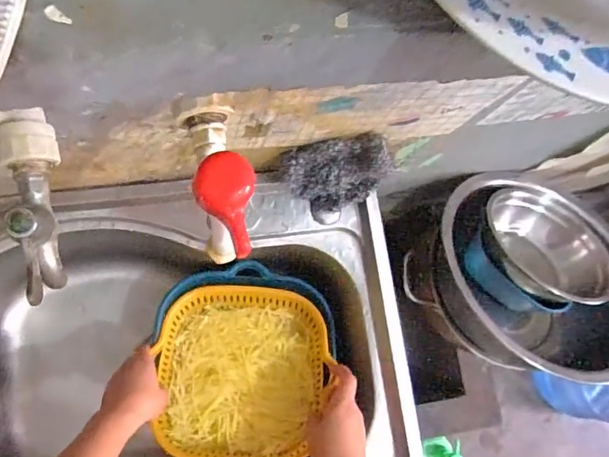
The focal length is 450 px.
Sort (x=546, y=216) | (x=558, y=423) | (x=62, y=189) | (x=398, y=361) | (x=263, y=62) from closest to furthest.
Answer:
(x=263, y=62)
(x=62, y=189)
(x=398, y=361)
(x=546, y=216)
(x=558, y=423)

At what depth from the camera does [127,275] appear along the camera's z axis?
0.689 metres

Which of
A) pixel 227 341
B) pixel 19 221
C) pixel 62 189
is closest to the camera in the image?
pixel 19 221

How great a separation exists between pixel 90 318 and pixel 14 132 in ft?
1.422

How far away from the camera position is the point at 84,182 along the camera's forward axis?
0.496 meters

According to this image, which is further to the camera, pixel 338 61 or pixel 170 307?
pixel 170 307

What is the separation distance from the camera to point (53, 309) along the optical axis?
2.042ft

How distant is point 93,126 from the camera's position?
1.263 feet

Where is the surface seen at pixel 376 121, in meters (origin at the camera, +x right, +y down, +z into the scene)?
(0.072, -0.110, 0.487)

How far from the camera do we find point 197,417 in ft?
1.916

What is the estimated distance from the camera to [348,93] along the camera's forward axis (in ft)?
1.352

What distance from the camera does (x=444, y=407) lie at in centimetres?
94.5

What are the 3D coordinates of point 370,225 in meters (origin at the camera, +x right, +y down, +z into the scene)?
(0.084, -0.003, 0.604)

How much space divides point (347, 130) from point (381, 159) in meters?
0.060

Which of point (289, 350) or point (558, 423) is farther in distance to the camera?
point (558, 423)

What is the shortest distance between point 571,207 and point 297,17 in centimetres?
75.8

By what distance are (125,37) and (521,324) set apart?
2.694 feet

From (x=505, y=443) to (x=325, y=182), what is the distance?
4.359ft

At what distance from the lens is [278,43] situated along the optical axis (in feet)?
0.536

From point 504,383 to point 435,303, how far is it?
89.5cm

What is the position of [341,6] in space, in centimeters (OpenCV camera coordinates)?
(1.2, -7.8, 16.8)

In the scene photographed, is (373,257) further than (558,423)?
No

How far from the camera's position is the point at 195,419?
58.2 cm
